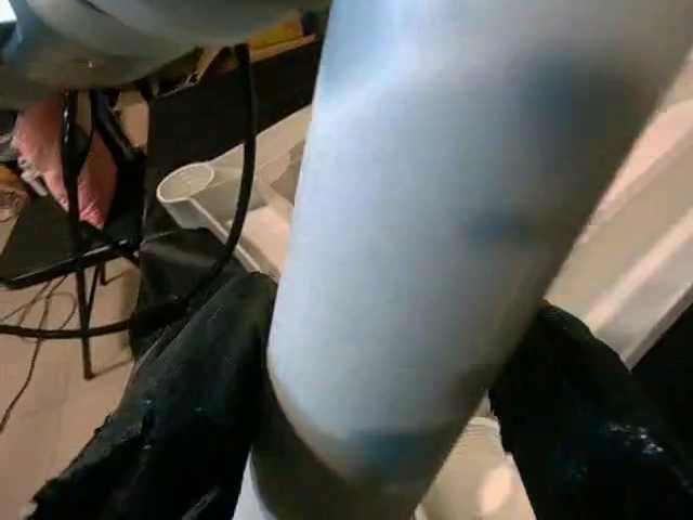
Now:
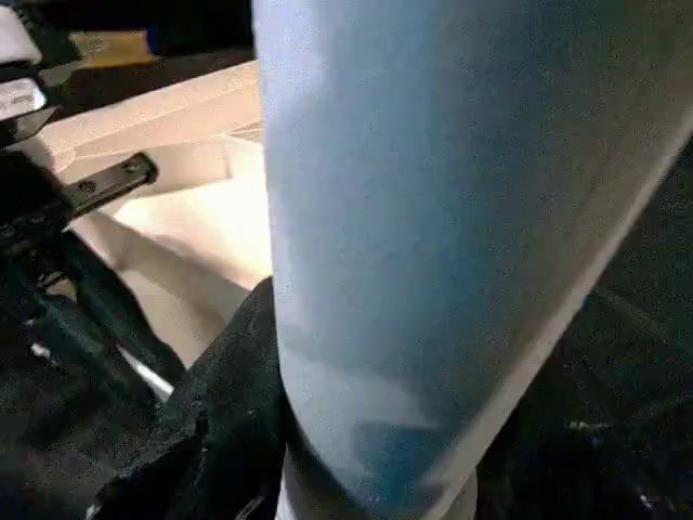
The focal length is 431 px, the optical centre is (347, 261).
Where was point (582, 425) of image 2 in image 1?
on the gripper
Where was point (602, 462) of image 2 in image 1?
on the gripper
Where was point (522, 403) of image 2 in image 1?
on the gripper
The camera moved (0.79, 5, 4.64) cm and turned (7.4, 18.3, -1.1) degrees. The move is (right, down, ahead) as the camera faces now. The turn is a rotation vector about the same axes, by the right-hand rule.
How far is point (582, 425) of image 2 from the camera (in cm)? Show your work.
Match in image 1: it moves with the camera, so can't triangulate
Depth by eye ≈ 5.9 cm
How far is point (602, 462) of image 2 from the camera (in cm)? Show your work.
Match in image 1: it moves with the camera, so can't triangulate
Depth by eye ≈ 5.5 cm
